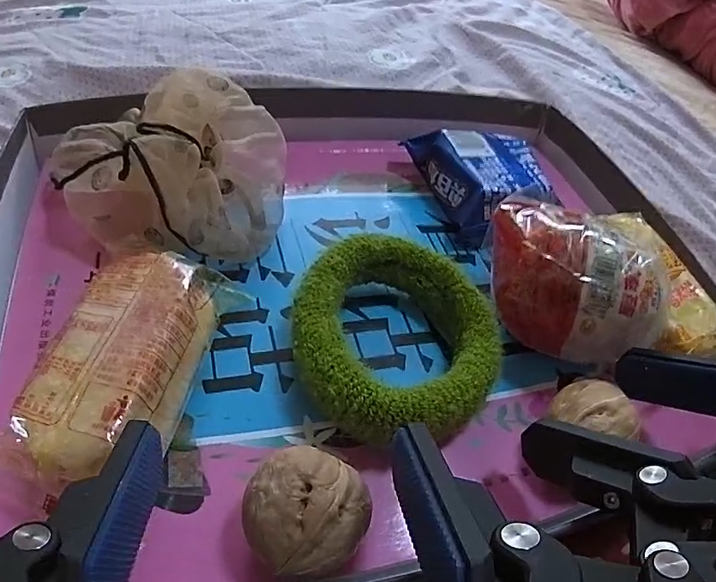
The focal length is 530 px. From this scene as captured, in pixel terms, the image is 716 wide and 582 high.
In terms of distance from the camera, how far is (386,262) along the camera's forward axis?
0.192 m

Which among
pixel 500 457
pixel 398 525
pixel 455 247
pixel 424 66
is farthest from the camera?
pixel 424 66

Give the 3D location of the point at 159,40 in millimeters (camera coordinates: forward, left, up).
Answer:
(331, 137, 181)

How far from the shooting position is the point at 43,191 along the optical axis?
20.8 centimetres

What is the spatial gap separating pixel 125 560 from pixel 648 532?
0.345ft

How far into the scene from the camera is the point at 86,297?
14.5cm

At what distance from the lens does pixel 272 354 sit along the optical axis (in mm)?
176

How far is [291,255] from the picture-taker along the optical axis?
8.25 inches

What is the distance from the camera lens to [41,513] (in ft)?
0.389

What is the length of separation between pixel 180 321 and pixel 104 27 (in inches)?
12.96

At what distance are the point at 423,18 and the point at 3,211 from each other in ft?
1.320

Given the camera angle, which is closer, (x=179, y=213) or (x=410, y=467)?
(x=410, y=467)

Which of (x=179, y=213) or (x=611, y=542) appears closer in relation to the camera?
(x=611, y=542)

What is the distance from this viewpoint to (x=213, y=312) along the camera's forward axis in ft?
0.508

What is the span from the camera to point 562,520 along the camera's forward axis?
130 mm

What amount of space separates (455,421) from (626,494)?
0.188 feet

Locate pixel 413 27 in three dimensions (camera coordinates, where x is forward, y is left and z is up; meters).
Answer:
(0.419, -0.054, 0.226)

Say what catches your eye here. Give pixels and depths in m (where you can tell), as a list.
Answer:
- tied mesh pouch (174, 166)
- blue biscuit pack (482, 174): 0.235 m
- orange wafer pack (115, 359): 0.131 m
- green fuzzy ring (397, 339)
